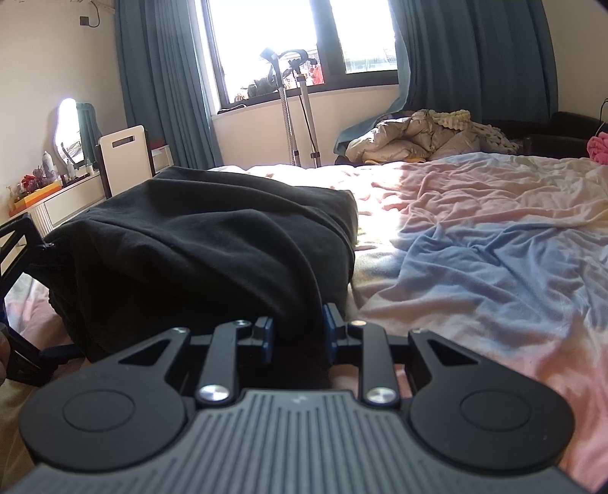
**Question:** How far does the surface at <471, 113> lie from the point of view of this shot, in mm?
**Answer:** about 1331 millimetres

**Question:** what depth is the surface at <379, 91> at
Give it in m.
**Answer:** about 1.492 metres

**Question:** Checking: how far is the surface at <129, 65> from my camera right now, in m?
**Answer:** about 1.543 metres

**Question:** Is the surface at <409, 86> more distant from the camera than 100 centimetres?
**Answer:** yes

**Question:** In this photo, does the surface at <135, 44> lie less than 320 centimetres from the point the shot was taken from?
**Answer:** yes

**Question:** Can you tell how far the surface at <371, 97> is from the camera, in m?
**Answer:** about 1.519 metres

